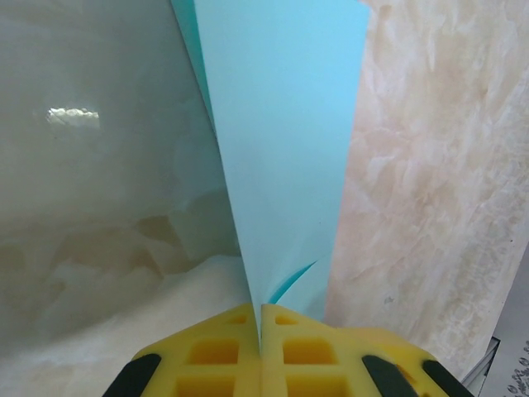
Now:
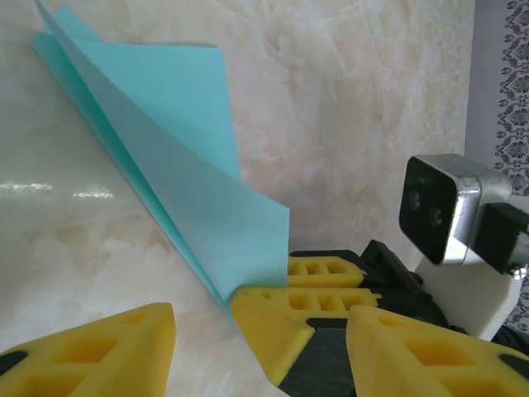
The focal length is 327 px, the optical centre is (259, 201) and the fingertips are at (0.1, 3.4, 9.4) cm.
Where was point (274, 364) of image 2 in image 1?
out of view
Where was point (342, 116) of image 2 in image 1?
[436, 89]
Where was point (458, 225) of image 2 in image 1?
out of view
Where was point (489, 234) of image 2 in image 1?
out of view
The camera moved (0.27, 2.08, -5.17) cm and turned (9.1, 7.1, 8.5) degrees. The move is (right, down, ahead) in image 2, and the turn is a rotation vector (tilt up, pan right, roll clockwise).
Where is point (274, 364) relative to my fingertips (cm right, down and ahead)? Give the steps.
In image 1: out of view, so can't triangulate
Depth: about 12.8 cm
Right of the camera = (x - centre x) * depth / focal length = (274 - 259) * 12.8 / 327 = 0.6 cm
Down from the camera = (y - centre y) * depth / focal length = (364 - 201) * 12.8 / 327 = 6.4 cm
Offset = (right, down, depth) - fingertips = (0.6, 6.4, 12.8) - (0.1, 3.4, 9.4) = (0.5, 3.0, 3.4) cm
Would closing now pinch that exact spot? no
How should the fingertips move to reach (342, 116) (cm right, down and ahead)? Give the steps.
In image 1: (436, 89)
Lens distortion: small
Without the rotation = (436, 89) rotated by (-9.1, -7.1, -8.5) degrees = (368, 129)
Parallax in x = 368 - 342 = 26 px
Pixels from centre = 368 - 259 = 109 px
Depth = (focal length * move right - pixels from centre * move ahead) / parallax = (327 * 0.27 - 109 * (-5.17)) / 26 = (88.29 - (-563.53)) / 26 = 651.82 / 26 = 25.1 cm
Right of the camera = (x - centre x) * depth / focal length = (342 - 259) * 25.1 / 327 = 6.4 cm
Down from the camera = (y - centre y) * depth / focal length = (116 - 201) * 25.1 / 327 = -6.5 cm
Offset = (right, down, depth) - fingertips = (6.4, -6.5, 25.1) - (0.1, 3.4, 9.4) = (6.3, -9.9, 15.7) cm
Would closing now pinch that exact spot? no
